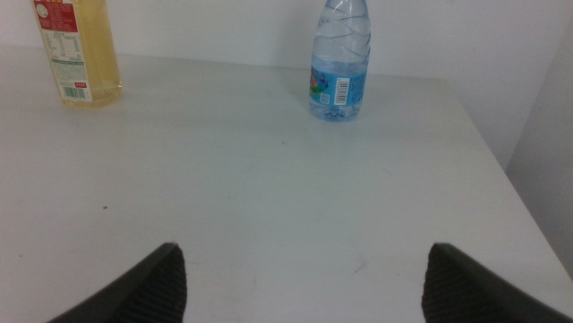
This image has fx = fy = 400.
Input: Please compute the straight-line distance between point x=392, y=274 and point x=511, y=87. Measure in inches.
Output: Roughly 18.3 in.
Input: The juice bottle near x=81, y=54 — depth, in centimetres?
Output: Maybe 44.0 cm.
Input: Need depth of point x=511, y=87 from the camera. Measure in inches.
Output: Approximately 24.2 in.
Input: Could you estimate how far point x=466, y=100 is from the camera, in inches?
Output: Point x=466, y=100 sits about 24.8 in away.
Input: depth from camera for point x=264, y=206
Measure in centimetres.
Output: 34.5 cm from the camera.
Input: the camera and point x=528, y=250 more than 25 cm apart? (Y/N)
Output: Y.
